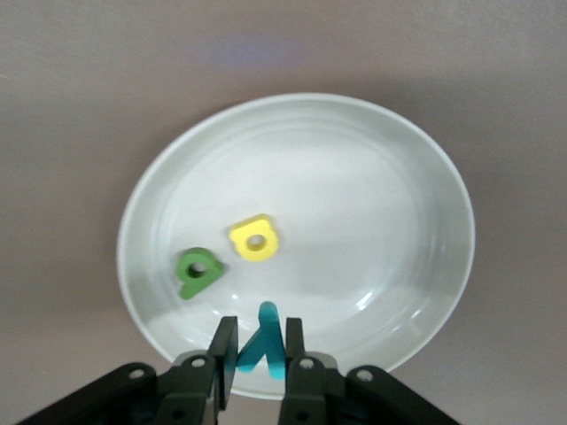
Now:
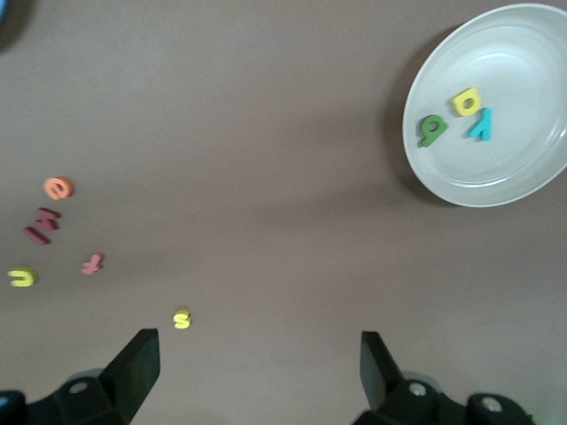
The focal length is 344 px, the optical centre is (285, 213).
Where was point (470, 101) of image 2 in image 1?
[260, 239]
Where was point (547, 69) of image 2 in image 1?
[395, 204]
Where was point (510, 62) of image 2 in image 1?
[334, 183]
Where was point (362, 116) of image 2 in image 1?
[71, 233]
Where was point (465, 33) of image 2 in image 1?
[234, 127]
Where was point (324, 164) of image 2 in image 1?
[10, 300]
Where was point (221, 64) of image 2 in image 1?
out of view
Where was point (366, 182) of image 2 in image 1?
[94, 333]
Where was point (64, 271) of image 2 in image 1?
out of view
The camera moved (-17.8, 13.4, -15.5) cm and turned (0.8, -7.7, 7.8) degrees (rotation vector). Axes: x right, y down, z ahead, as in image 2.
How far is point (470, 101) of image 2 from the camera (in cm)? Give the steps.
In image 1: (260, 239)
Lens distortion: small
Without the rotation = (260, 239) rotated by (-0.8, 7.7, -7.8) degrees = (310, 244)
Disparity in x = 310 - 470 = -160 px
Pixels from centre = 310 - 285 = 25 px
Depth = (focal length × move right - pixels from centre × move ahead) / disparity = (344 × (-17.8) - 25 × (-15.5)) / (-160) = (-6123.2 - (-387.5)) / (-160) = -5735.7 / (-160) = 35.8 cm
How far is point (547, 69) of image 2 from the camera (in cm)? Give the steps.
In image 1: (395, 204)
Lens distortion: small
Without the rotation = (395, 204) rotated by (-0.8, 7.7, -7.8) degrees = (446, 190)
Disparity in y = 190 - 69 = 121 px
Pixels from centre = 190 - 213 = -23 px
Depth = (focal length × move down - pixels from centre × move ahead) / disparity = (344 × 13.4 - (-23) × (-15.5)) / 121 = (4609.6 - 356.5) / 121 = 4253.1 / 121 = 35.1 cm
